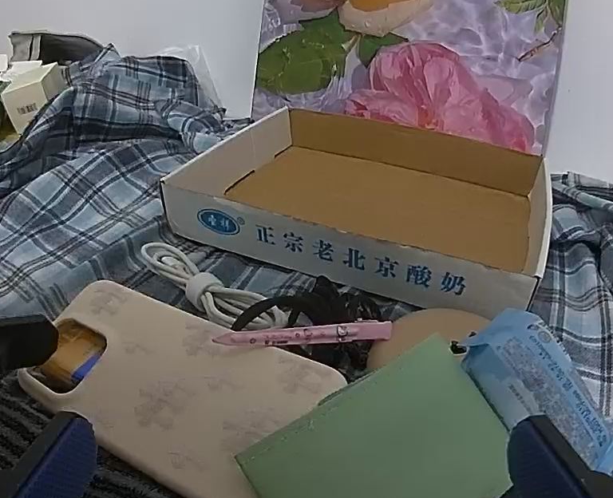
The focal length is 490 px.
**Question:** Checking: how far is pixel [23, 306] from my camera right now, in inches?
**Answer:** 10 in from the camera.

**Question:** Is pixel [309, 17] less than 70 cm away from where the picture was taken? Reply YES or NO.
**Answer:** YES

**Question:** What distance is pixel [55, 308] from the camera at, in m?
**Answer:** The camera is 0.25 m from pixel [55, 308].

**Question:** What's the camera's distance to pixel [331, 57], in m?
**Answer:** Its depth is about 0.45 m.

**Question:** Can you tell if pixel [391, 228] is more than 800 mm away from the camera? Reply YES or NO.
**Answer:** NO

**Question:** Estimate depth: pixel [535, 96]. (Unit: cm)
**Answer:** Pixel [535, 96] sits about 37 cm away.

